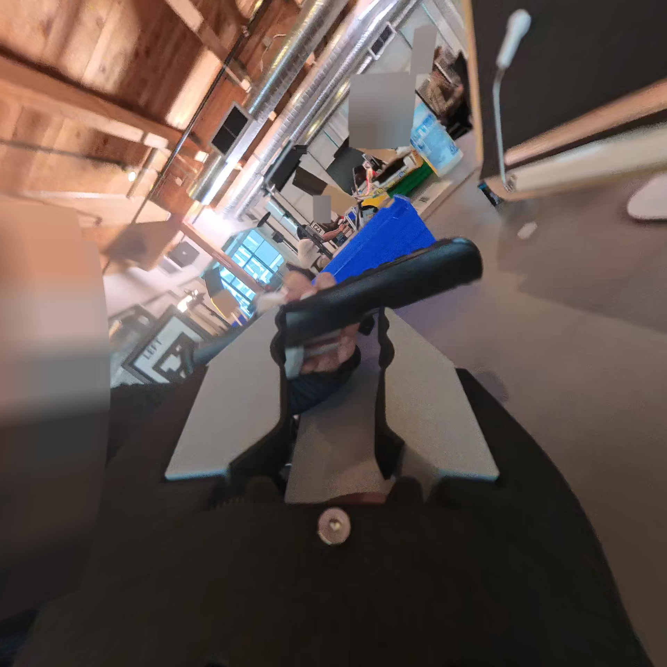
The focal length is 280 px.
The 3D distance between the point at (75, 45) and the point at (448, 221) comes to 12.4 ft.
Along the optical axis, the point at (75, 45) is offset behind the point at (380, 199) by 2.4 ft.
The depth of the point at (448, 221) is 1.8 ft.
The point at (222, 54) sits 10.6 ft from the camera.
